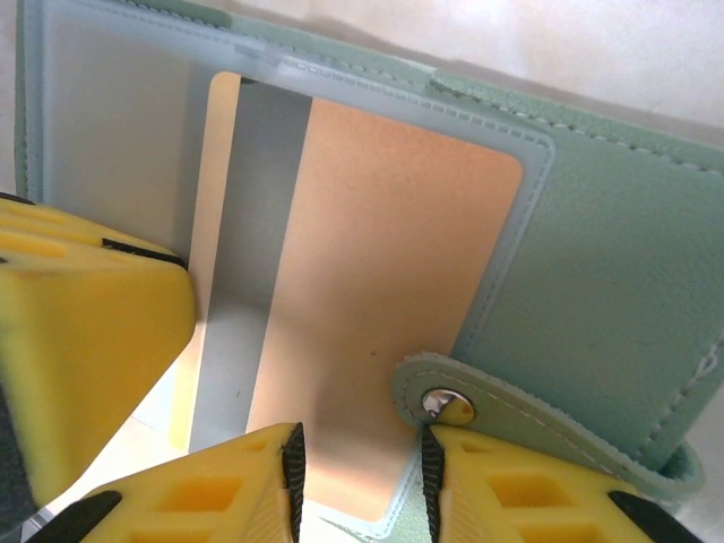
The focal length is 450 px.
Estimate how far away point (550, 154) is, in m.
0.069
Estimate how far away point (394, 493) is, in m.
0.097
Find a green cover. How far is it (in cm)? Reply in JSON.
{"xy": [617, 283], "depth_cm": 6.9}
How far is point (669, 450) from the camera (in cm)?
7.1
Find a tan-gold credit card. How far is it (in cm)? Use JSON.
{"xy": [386, 283], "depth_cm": 8.3}
